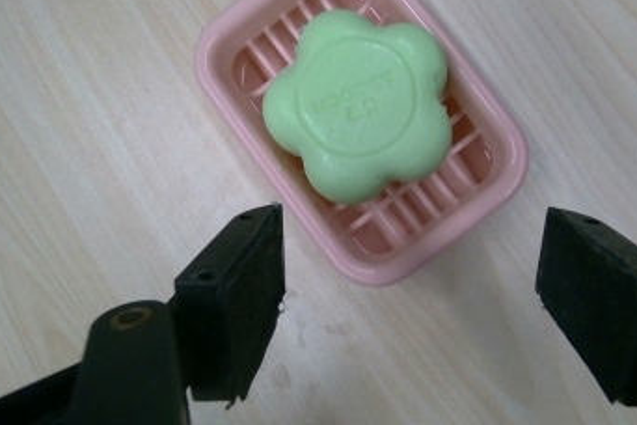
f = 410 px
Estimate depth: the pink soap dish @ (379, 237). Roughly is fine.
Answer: I'd say 16 cm.
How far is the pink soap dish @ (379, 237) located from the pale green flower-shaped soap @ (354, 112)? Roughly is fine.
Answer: Somewhere around 5 cm.
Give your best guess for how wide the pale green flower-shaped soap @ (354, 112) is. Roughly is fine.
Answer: I'd estimate 6 cm.
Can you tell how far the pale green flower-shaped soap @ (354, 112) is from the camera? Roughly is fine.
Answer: Roughly 13 cm.
